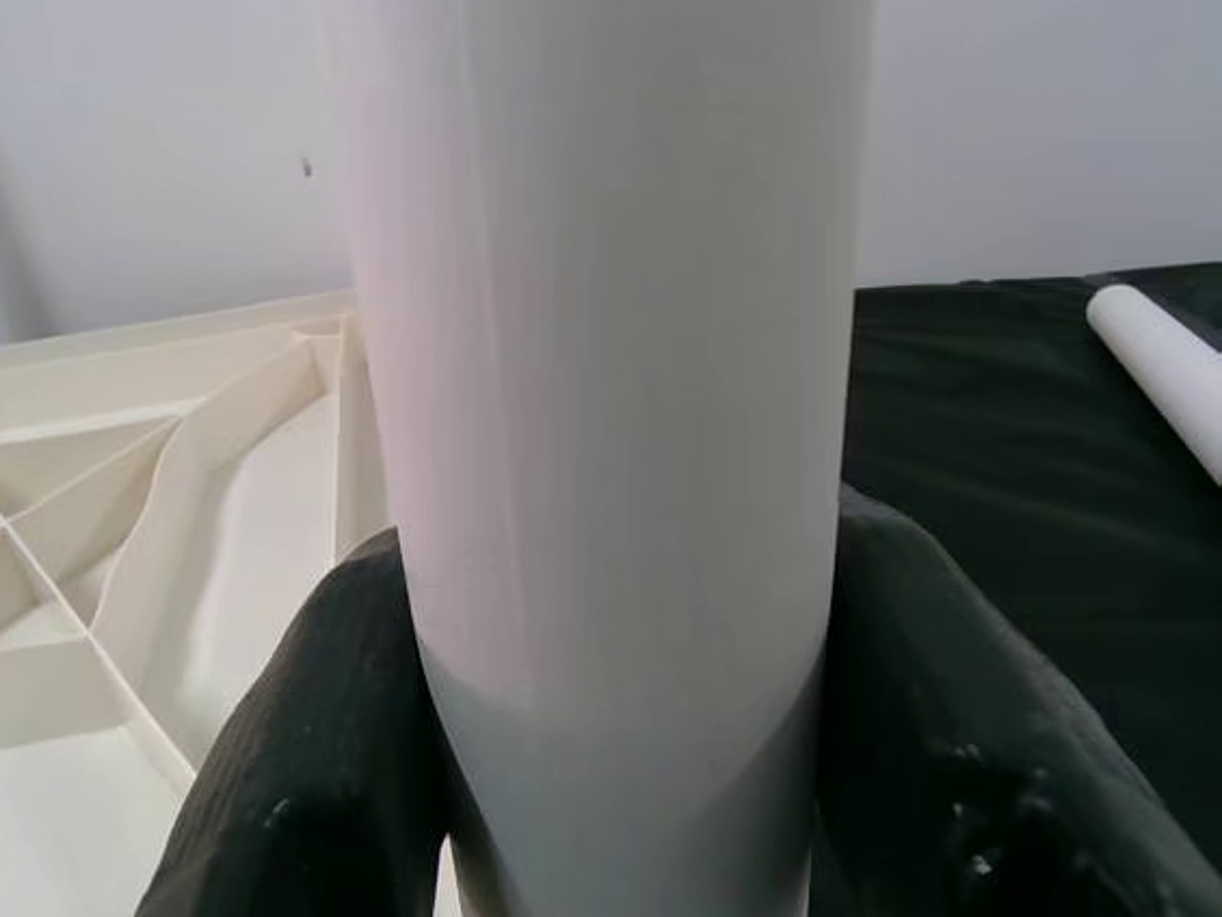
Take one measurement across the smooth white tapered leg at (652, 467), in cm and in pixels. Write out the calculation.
True size: about 3.1 cm
Endpoints: (388, 467), (838, 467)
Size in pixels = 838 - 388 = 450 px
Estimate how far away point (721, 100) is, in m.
0.051
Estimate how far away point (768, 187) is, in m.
0.053
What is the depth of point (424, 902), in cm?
6.5
